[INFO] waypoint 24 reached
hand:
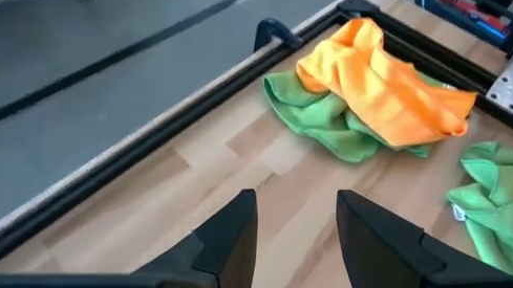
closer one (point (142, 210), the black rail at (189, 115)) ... point (142, 210)
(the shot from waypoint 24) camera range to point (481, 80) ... 558 mm
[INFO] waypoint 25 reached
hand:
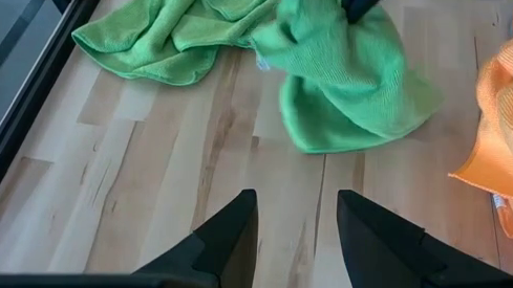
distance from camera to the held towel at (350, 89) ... 318 mm
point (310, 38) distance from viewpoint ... 298 mm
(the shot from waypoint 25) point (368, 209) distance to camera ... 89 mm
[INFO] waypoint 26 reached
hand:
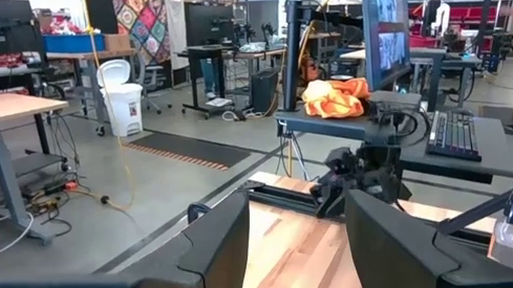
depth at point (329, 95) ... 1210 mm
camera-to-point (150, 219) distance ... 2526 mm
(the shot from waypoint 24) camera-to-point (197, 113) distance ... 468 mm
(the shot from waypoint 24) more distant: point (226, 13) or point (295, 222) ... point (226, 13)
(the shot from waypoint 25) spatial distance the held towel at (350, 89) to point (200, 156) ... 184 mm
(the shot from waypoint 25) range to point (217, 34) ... 443 mm
